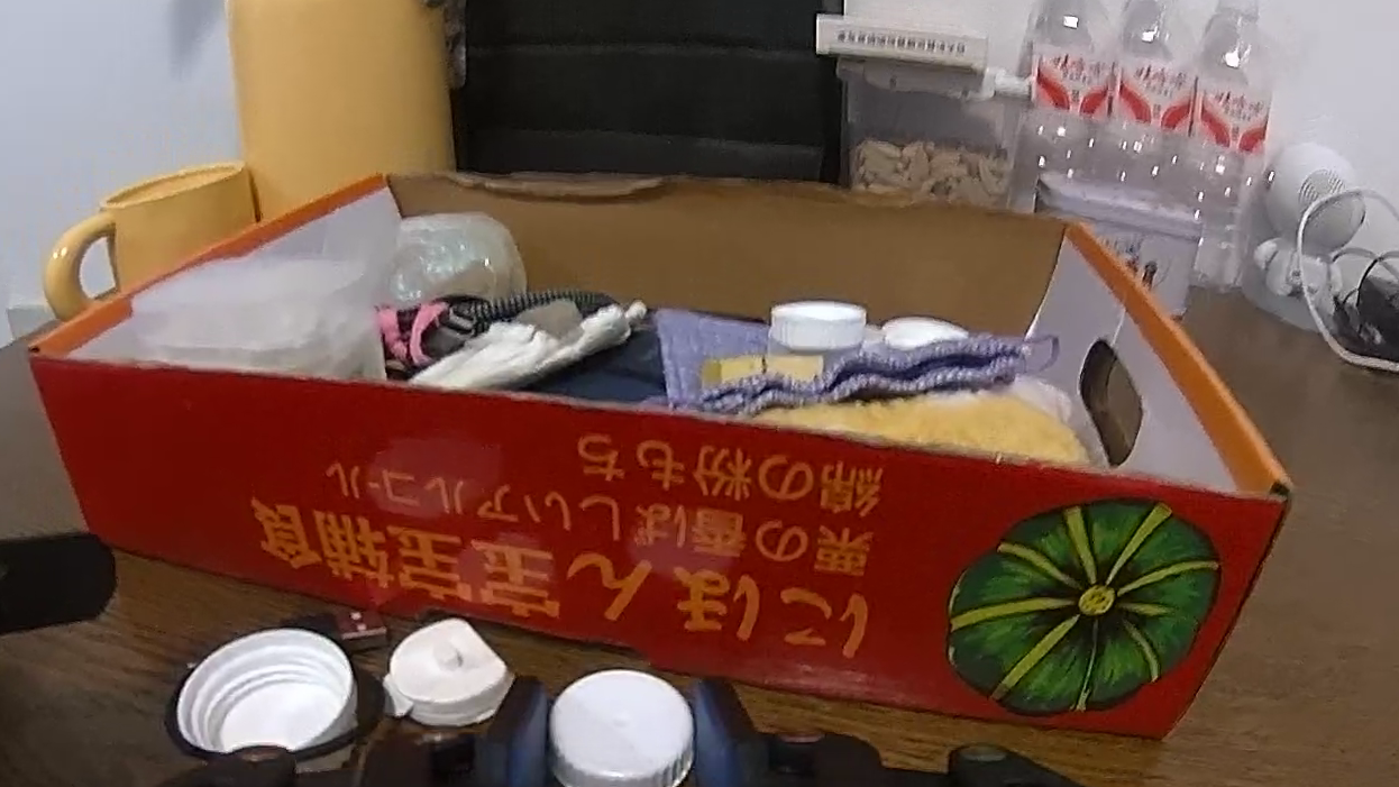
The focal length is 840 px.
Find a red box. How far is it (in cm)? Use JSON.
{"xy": [508, 545], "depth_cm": 18.2}
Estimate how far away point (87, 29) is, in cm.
73.6
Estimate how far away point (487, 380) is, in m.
0.236
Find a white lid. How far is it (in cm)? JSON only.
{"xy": [448, 670], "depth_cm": 18.3}
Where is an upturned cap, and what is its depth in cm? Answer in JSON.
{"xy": [268, 691], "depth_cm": 16.9}
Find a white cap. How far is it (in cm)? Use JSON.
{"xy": [622, 738], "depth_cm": 12.9}
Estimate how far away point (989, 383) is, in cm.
19.5
